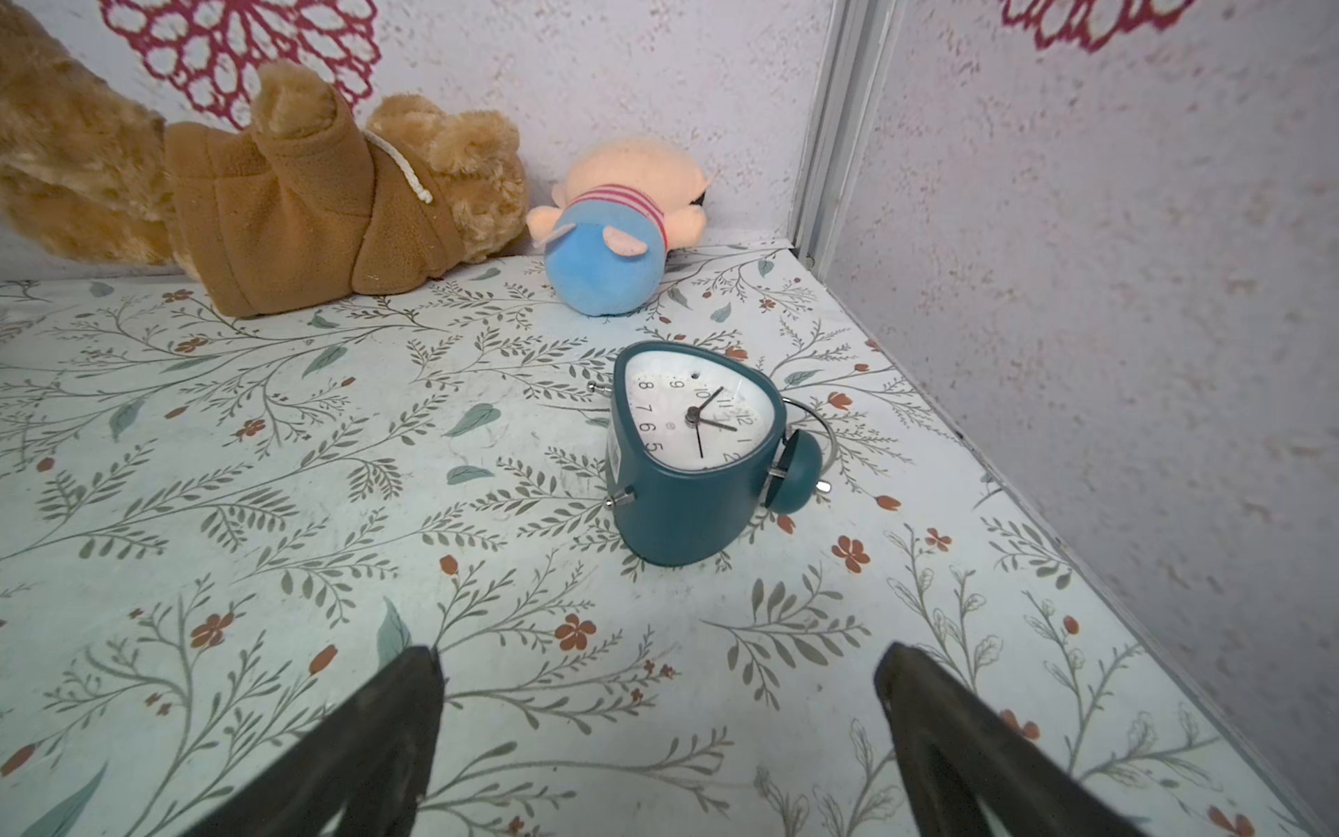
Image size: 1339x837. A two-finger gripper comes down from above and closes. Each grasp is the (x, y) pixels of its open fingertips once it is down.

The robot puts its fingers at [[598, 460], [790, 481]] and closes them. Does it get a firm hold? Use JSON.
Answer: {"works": true}

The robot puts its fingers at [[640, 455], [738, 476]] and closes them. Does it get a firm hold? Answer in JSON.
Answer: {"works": false, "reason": "too_narrow"}

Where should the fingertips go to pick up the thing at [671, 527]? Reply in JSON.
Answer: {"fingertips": [[601, 446], [780, 485]]}

